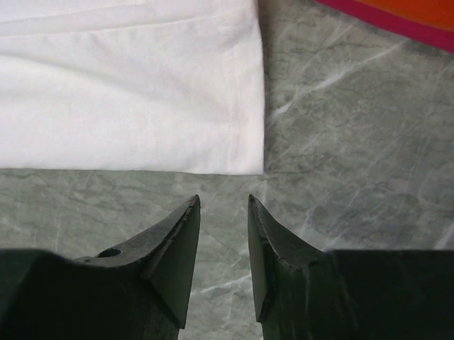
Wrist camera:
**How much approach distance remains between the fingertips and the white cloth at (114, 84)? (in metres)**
about 0.096 metres

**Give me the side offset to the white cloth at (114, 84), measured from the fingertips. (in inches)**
3.3 inches left

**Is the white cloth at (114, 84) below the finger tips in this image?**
no

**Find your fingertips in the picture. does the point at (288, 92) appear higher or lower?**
higher

